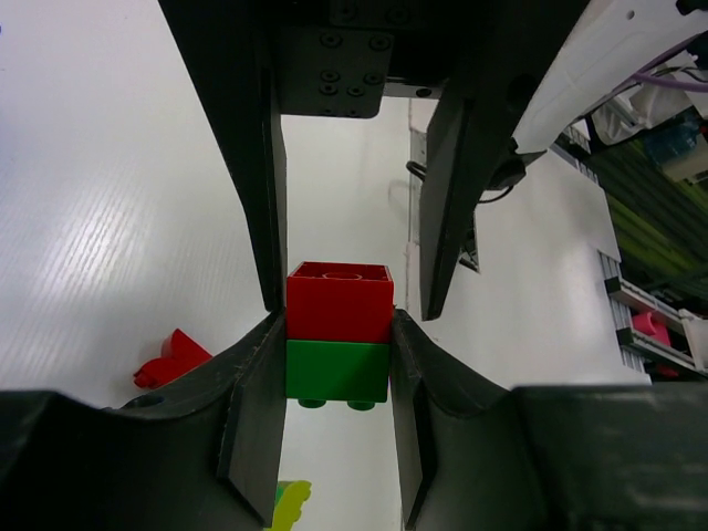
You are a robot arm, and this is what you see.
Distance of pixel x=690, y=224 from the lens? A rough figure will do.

443 cm.

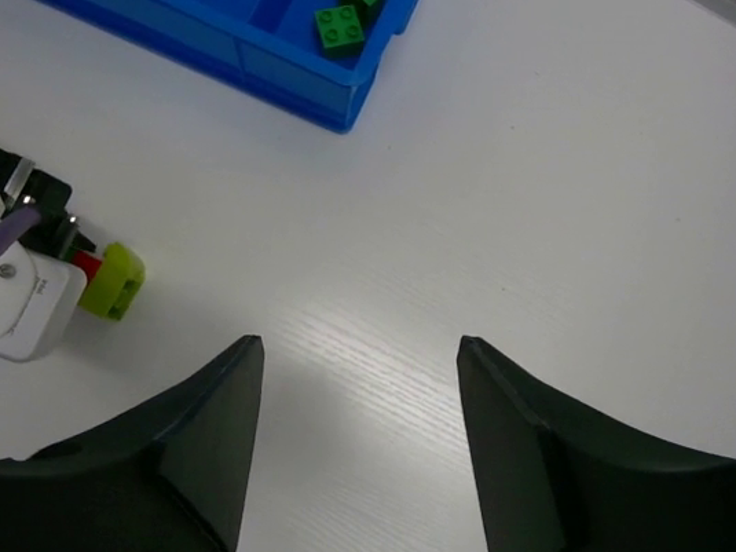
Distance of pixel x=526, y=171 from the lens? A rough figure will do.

42 cm.

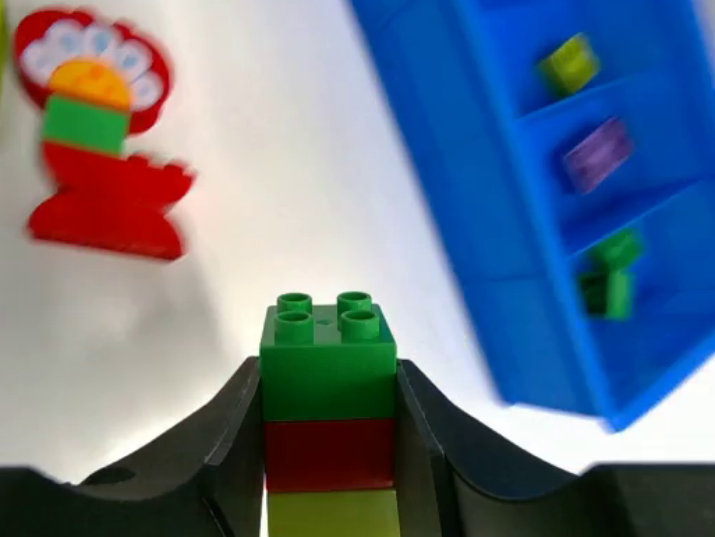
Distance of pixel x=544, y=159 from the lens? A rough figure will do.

39 cm.

